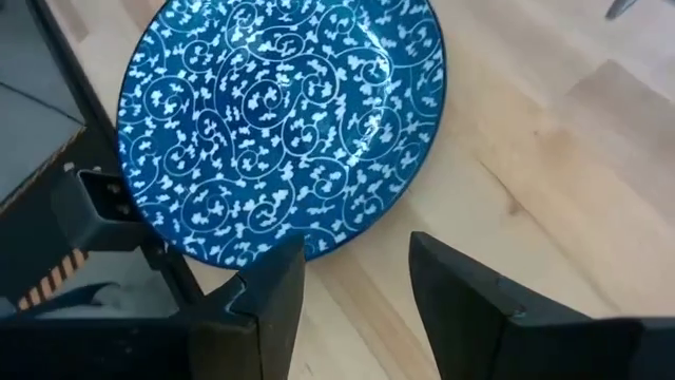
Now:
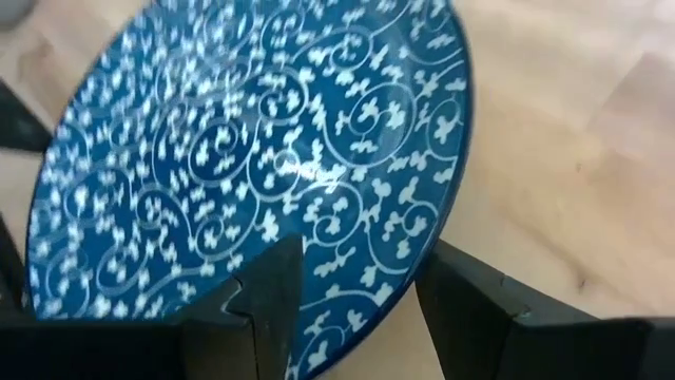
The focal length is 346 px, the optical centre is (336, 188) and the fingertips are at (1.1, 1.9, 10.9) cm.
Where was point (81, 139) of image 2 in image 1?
[161, 48]
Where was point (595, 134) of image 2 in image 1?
[555, 113]
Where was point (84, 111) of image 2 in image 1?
[167, 23]
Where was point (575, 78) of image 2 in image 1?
[553, 68]
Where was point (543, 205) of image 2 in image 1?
[503, 155]
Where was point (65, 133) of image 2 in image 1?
[150, 38]
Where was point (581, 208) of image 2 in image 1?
[528, 162]
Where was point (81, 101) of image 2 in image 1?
[165, 14]
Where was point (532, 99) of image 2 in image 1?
[513, 76]
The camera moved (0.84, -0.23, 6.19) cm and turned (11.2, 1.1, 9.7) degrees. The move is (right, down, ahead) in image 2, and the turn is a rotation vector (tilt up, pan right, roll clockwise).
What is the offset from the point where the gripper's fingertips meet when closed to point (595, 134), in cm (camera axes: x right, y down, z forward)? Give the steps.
Same point in image 1: (555, 113)
Lens distortion: small
With the camera's turn undone = (555, 113) rotated by (-11.2, -1.1, -9.7) degrees = (530, 148)
Shift in x = 530 - 595 = -65 px
Pixels from centre = 530 - 336 = 194 px
Depth = (focal length * move right - pixels from centre * move ahead) / shift = (346 * 0.84 - 194 * 6.19) / (-65) = (290.64 - 1200.86) / (-65) = -910.22 / (-65) = 14.0 cm
Right of the camera = (x - centre x) * depth / focal length = (595 - 336) * 14.0 / 346 = 10.5 cm
Down from the camera = (y - centre y) * depth / focal length = (134 - 188) * 14.0 / 346 = -2.2 cm
From the fingertips = (right, down, depth) - fingertips = (10.5, -2.2, 14.0) - (1.1, 1.9, 10.9) = (9.4, -4.1, 3.1) cm
Between the fingers? no
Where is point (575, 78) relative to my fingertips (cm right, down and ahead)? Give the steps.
Same point in image 1: (553, 68)
Lens distortion: small
With the camera's turn undone = (553, 68) rotated by (-11.2, -1.1, -9.7) degrees = (516, 109)
Shift in x = 516 - 575 = -59 px
Pixels from centre = 516 - 336 = 180 px
Depth = (focal length * move right - pixels from centre * move ahead) / shift = (346 * 0.84 - 180 * 6.19) / (-59) = (290.64 - 1114.2) / (-59) = -823.56 / (-59) = 14.0 cm
Right of the camera = (x - centre x) * depth / focal length = (575 - 336) * 14.0 / 346 = 9.7 cm
Down from the camera = (y - centre y) * depth / focal length = (78 - 188) * 14.0 / 346 = -4.5 cm
From the fingertips = (right, down, depth) - fingertips = (9.7, -4.5, 14.0) - (1.1, 1.9, 10.9) = (8.6, -6.4, 3.1) cm
Between the fingers? no
